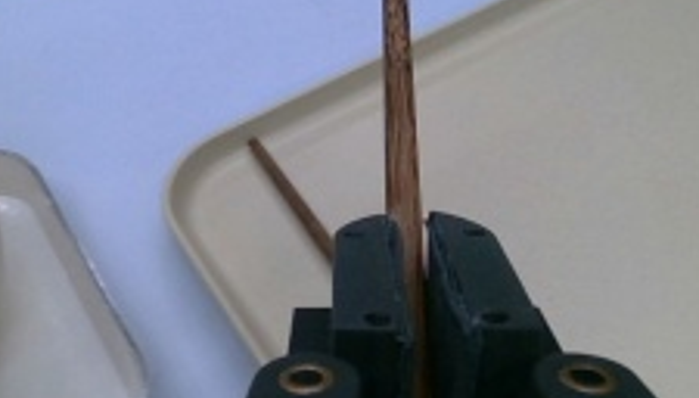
Tell me the distance from the camera to point (191, 387).
20.0 centimeters
Guess how far the held chopstick located at (396, 48) is from the lens.
14.5 centimeters
Please report the distance between the lens and point (542, 390).
6.9 centimeters
